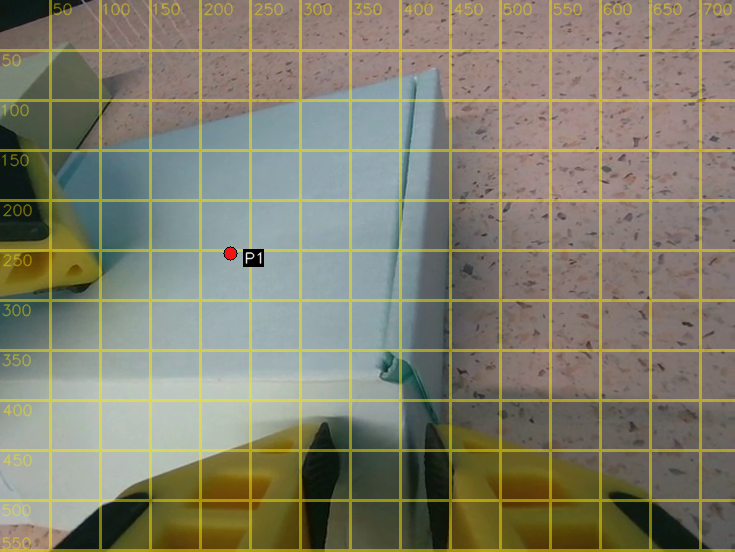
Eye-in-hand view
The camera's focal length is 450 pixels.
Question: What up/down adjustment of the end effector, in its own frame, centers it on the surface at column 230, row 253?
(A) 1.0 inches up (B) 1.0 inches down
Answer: (A) 1.0 inches up

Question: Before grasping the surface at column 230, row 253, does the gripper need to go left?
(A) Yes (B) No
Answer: (A) Yes

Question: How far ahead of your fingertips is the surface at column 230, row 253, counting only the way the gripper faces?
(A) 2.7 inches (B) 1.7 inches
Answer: (B) 1.7 inches

